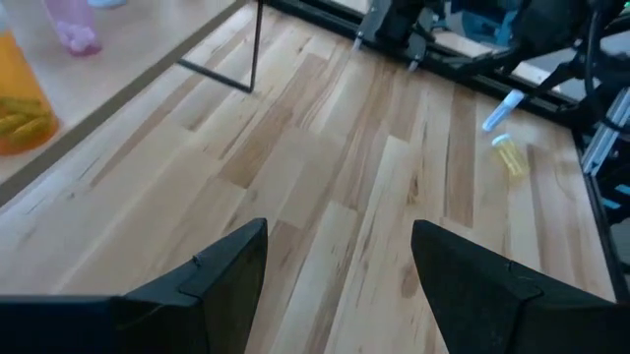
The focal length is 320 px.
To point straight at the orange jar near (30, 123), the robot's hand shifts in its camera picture up.
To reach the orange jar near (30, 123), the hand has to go left.
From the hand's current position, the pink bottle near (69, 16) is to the left.
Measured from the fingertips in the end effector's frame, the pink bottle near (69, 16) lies 16.5 cm to the left, 8.4 cm up and 12.3 cm forward.
